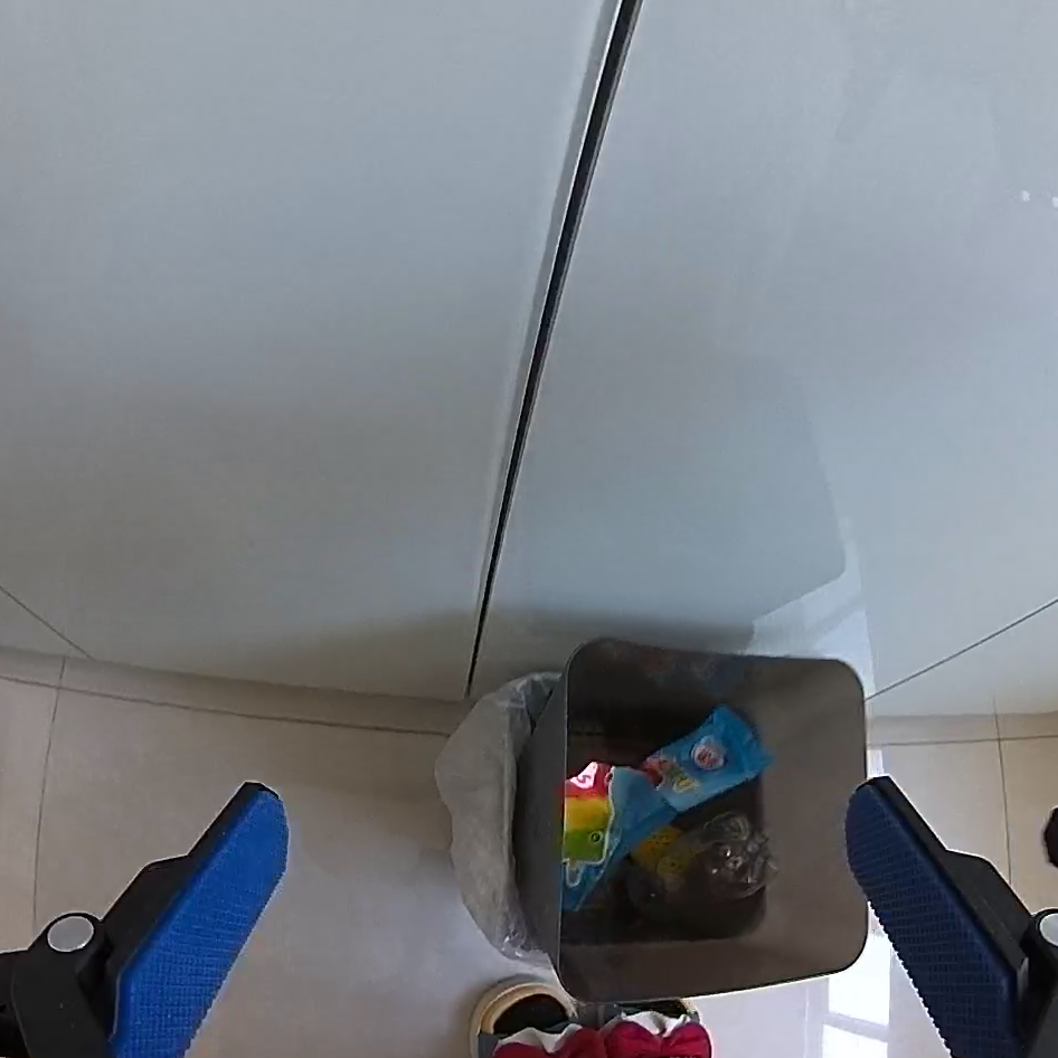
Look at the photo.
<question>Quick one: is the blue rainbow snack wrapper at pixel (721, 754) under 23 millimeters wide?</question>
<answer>no</answer>
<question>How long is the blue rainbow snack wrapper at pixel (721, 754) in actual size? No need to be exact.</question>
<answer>around 82 millimeters</answer>
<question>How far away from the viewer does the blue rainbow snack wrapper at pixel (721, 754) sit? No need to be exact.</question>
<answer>around 476 millimeters</answer>
